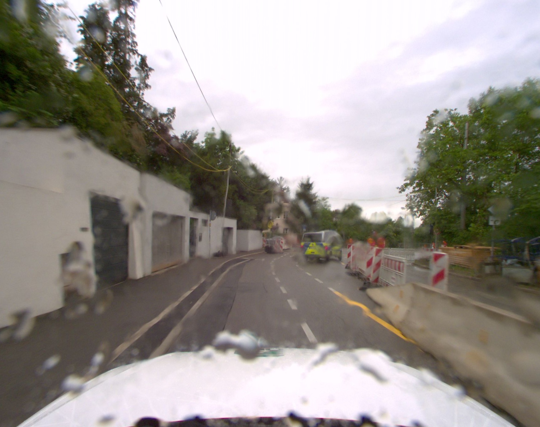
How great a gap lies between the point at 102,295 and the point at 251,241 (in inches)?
887

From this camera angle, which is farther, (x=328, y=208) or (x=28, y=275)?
(x=328, y=208)

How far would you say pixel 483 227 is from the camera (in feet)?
73.5

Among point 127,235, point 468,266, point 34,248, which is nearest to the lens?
point 34,248

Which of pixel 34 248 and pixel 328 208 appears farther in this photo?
pixel 328 208

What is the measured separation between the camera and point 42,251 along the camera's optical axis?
16.5ft

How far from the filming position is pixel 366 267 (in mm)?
10287

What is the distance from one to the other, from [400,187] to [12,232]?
30.4 meters

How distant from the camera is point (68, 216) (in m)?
5.88

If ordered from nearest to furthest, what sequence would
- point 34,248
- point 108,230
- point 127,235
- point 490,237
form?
point 34,248 → point 108,230 → point 127,235 → point 490,237

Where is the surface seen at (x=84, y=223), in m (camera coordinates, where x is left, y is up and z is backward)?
(4.35, -0.23, -6.84)

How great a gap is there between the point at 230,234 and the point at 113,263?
15.8m

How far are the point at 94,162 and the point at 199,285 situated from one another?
169 inches

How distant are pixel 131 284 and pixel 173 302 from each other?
9.37 feet

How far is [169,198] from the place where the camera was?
1224 centimetres

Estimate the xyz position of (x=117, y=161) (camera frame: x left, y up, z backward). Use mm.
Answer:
(4232, 1407, -8232)

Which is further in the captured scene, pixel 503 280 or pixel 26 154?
pixel 503 280

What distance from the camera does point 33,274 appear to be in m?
4.75

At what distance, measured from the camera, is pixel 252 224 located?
29.7 meters

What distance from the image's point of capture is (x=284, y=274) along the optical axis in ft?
39.3

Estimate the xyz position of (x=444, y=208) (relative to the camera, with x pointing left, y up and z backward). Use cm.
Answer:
(-1478, 34, -2656)

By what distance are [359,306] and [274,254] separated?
64.0 feet

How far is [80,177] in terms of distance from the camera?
6.41 metres
